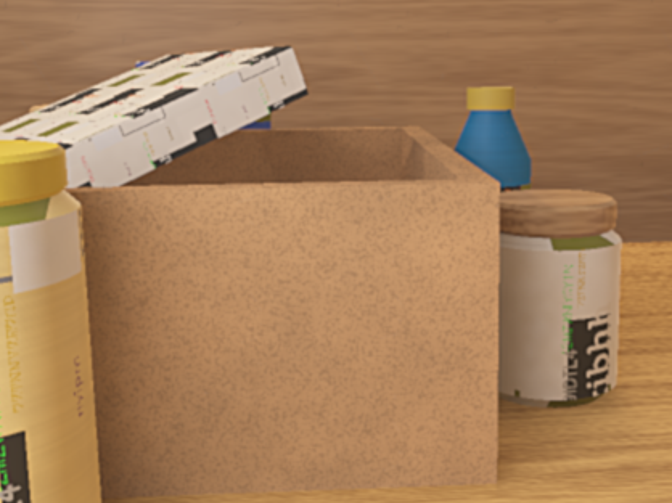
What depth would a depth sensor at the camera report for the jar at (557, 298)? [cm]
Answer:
Around 46.1 cm.
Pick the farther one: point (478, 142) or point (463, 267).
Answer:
Point (478, 142) is more distant.
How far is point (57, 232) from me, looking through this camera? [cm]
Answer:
Point (57, 232) sits about 31.2 cm away.
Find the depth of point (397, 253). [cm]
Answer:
Looks like 37.7 cm.
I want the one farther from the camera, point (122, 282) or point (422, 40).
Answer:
That would be point (422, 40).
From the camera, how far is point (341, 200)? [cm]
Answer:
It's about 37.2 cm away.
